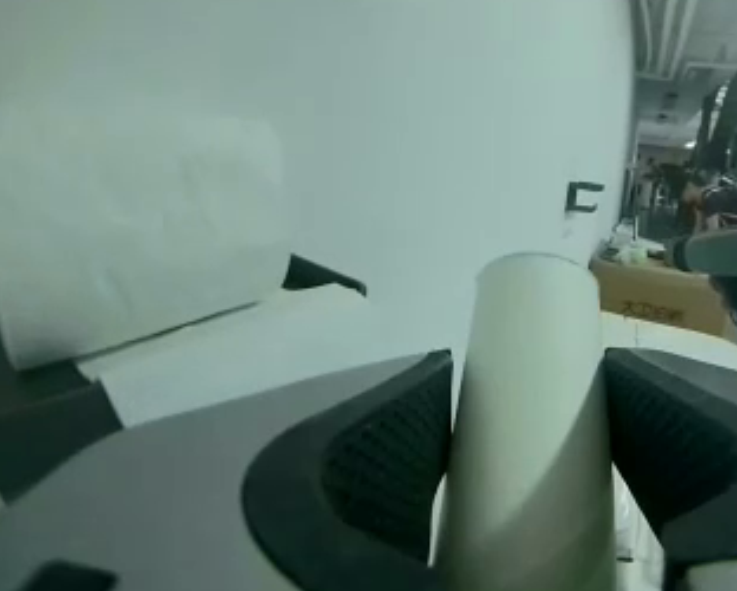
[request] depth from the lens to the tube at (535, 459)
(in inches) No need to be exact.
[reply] 3
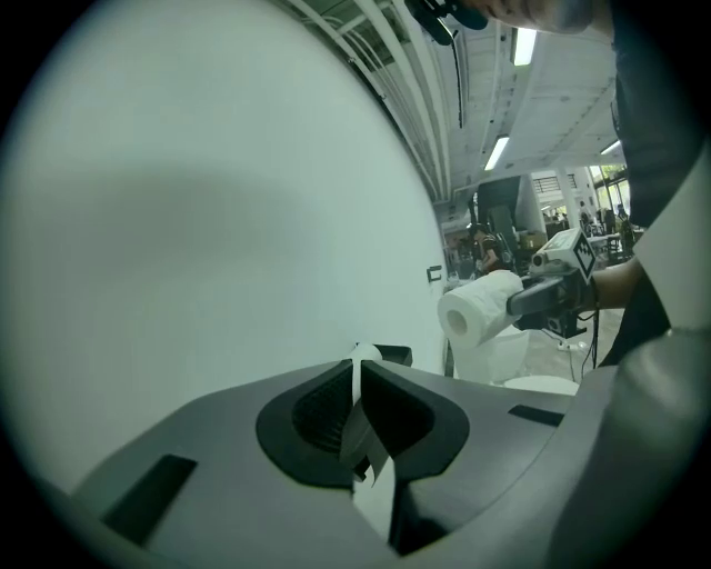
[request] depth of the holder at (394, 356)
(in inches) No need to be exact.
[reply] 10
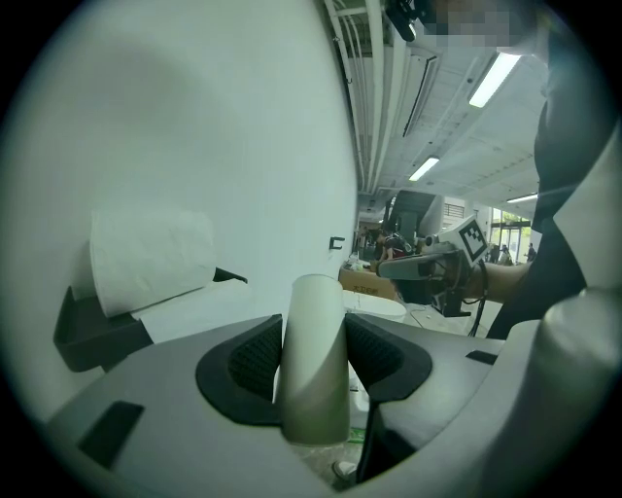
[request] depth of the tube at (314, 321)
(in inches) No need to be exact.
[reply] 3
